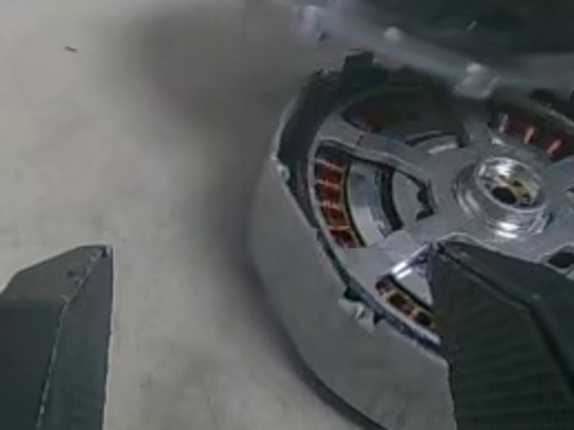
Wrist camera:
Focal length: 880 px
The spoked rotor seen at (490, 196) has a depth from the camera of 0.18 metres.
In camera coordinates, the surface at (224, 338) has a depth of 0.18 metres.
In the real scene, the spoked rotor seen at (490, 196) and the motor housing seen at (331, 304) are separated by 0.04 metres, point to point.
